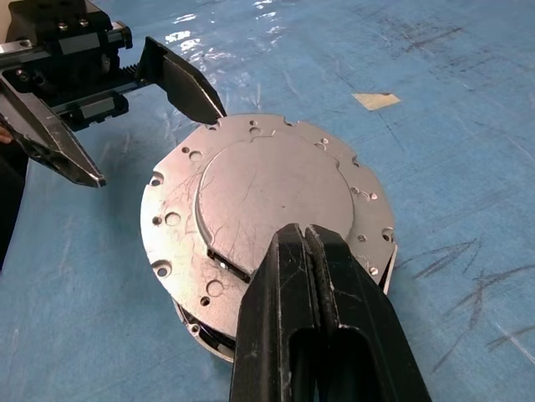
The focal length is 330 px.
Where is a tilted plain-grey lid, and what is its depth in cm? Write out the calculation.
Location: (260, 202)
Opposite edges: (146, 252), (378, 181)
Apparent span = sqrt((378 - 146)^2 + (252 - 181)^2) = 243 px
True span: about 8.9 cm
Depth = focal length * true span / apparent span = 330 * 8.9 / 243 = 12.1 cm
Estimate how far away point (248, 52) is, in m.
0.335
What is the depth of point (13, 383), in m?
0.159
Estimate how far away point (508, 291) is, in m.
0.139
